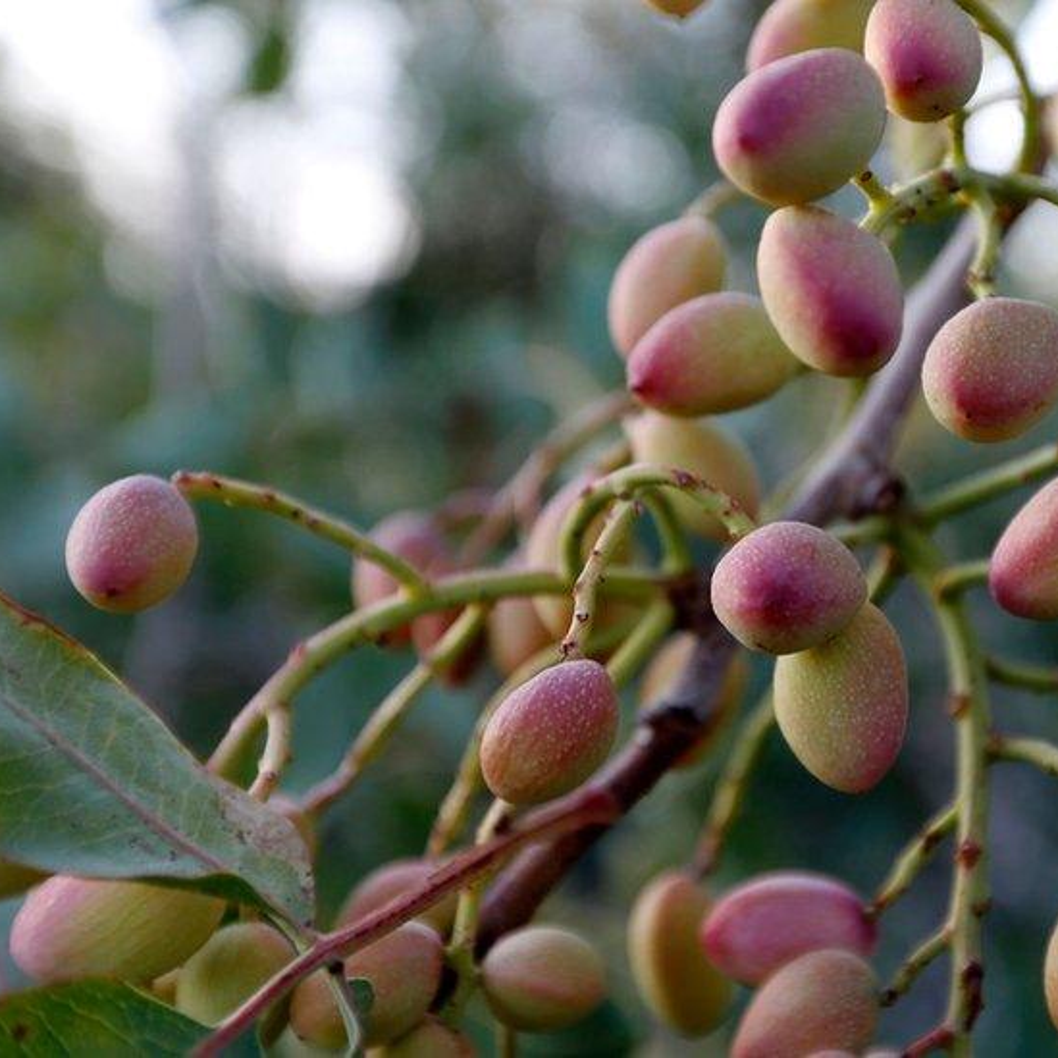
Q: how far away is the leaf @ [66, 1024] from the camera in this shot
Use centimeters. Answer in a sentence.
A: From the viewpoint of this photo, the leaf @ [66, 1024] is 25.0 centimeters away.
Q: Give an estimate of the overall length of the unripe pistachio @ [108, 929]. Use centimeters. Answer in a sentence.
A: The longest measurement of the unripe pistachio @ [108, 929] is around 2.2 centimeters.
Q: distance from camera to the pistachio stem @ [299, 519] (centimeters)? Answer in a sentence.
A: The estimated depth of the pistachio stem @ [299, 519] from the camera is 29.3 centimeters.
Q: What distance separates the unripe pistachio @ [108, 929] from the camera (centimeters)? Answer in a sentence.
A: The z-distance from the camera to the unripe pistachio @ [108, 929] is 26.9 centimeters.
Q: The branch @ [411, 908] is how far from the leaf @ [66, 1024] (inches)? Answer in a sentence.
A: Measured in 3D, the distance from the leaf @ [66, 1024] to the branch @ [411, 908] is 1.4 inches.
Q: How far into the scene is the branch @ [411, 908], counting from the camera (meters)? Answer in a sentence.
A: The range from the camera to the branch @ [411, 908] is 0.263 meters.
